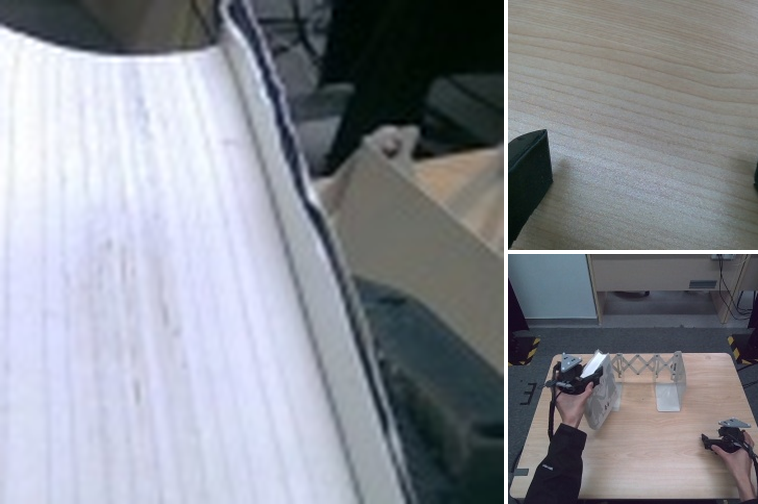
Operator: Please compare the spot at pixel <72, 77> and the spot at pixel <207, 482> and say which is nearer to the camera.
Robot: The spot at pixel <207, 482>
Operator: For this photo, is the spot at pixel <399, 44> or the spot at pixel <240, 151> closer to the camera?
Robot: The spot at pixel <240, 151>
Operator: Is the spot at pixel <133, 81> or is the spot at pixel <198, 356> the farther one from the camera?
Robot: The spot at pixel <133, 81>
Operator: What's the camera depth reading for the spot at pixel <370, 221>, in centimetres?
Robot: 34.7 cm
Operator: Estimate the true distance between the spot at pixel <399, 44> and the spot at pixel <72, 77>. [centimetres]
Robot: 152.8 cm
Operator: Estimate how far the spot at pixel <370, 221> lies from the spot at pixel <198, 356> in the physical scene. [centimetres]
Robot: 25.6 cm
